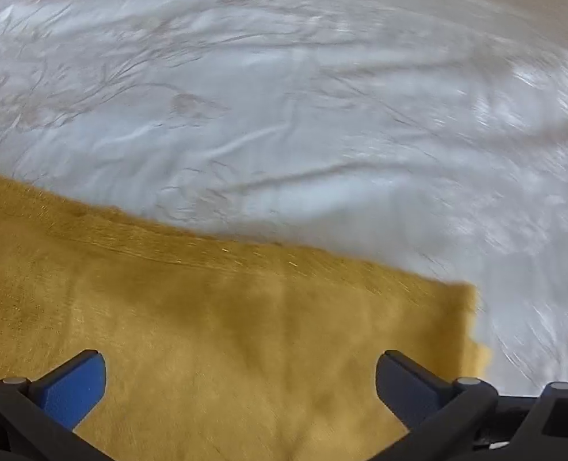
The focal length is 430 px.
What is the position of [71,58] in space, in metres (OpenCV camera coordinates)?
(-0.179, -0.153, 0.317)

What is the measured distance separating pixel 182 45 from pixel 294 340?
0.27 m

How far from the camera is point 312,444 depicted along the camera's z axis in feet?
0.52

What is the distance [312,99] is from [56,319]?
0.727ft

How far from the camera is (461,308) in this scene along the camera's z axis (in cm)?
19.1

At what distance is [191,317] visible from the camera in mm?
185

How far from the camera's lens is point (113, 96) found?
28.2cm

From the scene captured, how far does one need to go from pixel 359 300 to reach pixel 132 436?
0.12 meters

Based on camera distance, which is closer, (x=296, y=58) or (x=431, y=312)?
(x=431, y=312)

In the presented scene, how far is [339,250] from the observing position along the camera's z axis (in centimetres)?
21.9

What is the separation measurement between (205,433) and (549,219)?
0.26 meters

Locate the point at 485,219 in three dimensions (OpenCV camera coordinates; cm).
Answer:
(12.7, -0.9, 24.9)

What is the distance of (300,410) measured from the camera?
6.53 inches

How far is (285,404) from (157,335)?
2.50 inches

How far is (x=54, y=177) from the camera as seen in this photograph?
230 millimetres

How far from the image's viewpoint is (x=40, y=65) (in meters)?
0.31

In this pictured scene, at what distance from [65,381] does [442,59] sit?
413mm

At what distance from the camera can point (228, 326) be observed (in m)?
0.18

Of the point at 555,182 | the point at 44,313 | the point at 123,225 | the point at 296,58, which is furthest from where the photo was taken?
the point at 296,58

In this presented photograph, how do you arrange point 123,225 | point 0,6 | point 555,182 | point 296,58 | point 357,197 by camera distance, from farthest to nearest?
1. point 0,6
2. point 296,58
3. point 555,182
4. point 357,197
5. point 123,225

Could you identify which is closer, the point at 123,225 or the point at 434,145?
the point at 123,225

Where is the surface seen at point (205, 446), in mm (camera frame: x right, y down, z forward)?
(-30, 86, 153)

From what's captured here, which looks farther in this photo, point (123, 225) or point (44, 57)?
point (44, 57)
